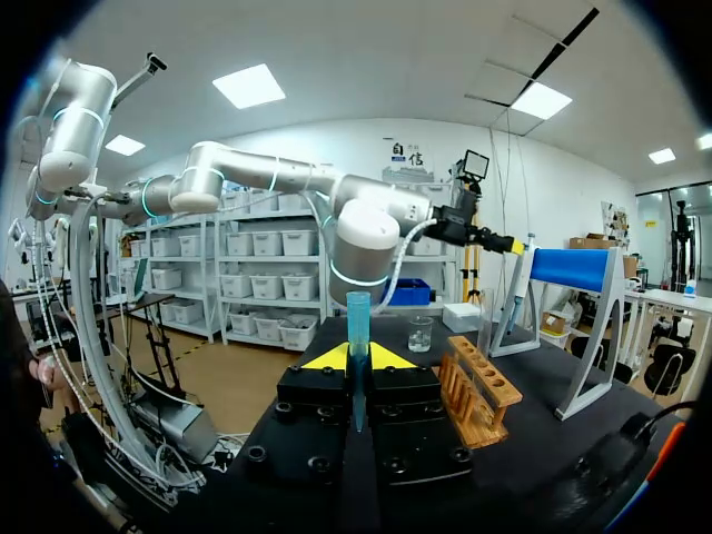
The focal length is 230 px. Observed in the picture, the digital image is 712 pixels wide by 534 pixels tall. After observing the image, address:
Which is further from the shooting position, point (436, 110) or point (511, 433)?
point (436, 110)

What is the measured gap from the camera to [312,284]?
2134mm

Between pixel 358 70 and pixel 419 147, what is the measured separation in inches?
46.34

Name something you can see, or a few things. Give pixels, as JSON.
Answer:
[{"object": "beaker", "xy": [419, 334]}]

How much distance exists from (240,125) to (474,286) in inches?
130.85

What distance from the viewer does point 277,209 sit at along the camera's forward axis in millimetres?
2119

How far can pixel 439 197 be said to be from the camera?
1.96 m

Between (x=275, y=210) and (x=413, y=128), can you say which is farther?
(x=413, y=128)

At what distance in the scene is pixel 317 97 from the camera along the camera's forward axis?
203.8cm

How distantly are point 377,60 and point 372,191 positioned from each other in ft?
6.28

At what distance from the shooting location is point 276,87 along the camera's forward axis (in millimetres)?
1721

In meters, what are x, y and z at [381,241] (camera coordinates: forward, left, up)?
(0.324, -0.028, 0.024)

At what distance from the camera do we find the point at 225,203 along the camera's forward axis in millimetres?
2093

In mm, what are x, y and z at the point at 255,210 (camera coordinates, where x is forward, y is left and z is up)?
(2096, 1027, 474)

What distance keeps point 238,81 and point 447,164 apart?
243.3 cm

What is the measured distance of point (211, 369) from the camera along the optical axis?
1.57 m

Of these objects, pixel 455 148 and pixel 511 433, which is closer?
pixel 511 433

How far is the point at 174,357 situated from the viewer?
160.0cm
